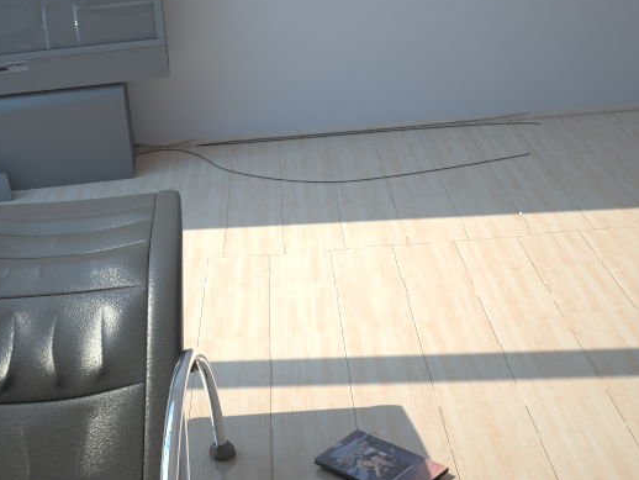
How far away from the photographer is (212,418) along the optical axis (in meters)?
3.03

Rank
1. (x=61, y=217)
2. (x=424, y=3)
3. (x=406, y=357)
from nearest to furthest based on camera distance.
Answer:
1. (x=61, y=217)
2. (x=406, y=357)
3. (x=424, y=3)

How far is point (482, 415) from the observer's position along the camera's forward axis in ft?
10.7

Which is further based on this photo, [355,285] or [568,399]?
[355,285]

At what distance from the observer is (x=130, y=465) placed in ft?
7.88

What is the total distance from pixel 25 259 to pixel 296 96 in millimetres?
3244

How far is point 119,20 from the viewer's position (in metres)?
5.26

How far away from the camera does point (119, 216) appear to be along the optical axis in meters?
3.01

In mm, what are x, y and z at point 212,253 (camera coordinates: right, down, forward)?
(-443, 56, 4525)

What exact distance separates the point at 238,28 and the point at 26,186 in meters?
1.38

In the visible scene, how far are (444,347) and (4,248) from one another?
1521 millimetres

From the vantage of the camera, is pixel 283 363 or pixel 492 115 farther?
pixel 492 115

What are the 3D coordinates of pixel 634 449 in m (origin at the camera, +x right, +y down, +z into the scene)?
(0.85, 0.56, 3.07)

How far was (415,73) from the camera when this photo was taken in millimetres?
5856

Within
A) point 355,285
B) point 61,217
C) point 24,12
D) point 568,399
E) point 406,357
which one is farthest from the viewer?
point 24,12

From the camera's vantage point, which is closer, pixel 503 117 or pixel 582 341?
pixel 582 341

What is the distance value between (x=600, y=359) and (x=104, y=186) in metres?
2.78

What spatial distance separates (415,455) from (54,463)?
1053mm

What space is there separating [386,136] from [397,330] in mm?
2246

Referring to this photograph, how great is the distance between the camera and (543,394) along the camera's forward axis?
336 cm

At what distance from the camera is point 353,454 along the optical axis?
3.07 meters

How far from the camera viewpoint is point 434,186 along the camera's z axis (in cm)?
509

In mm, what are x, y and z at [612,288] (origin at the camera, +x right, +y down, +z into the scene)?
(1035, 167, 4002)
